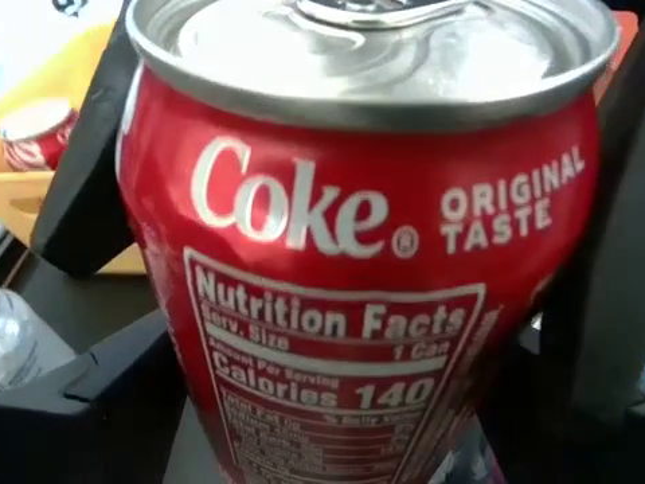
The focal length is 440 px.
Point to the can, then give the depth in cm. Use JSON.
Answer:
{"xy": [351, 269], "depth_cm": 4.9}

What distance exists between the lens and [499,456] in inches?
3.53

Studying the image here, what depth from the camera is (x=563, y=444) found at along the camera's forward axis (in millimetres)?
70

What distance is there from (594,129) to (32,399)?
7.9 centimetres

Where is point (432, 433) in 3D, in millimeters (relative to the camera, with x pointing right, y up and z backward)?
(18, -32, -74)

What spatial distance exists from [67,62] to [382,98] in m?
0.491

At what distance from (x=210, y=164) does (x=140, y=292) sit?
32.3cm

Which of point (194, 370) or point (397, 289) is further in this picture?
point (194, 370)

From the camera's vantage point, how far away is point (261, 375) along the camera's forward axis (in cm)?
6.1

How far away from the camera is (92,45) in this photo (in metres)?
0.440

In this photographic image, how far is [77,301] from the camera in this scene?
33.7 cm

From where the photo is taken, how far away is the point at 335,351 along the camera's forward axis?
5.5cm

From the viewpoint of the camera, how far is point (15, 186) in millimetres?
260

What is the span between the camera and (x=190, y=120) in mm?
47

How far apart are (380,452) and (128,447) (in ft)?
0.136

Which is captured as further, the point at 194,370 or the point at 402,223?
the point at 194,370

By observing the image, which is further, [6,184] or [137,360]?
[6,184]

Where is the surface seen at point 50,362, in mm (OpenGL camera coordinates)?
(-132, -58, -199)
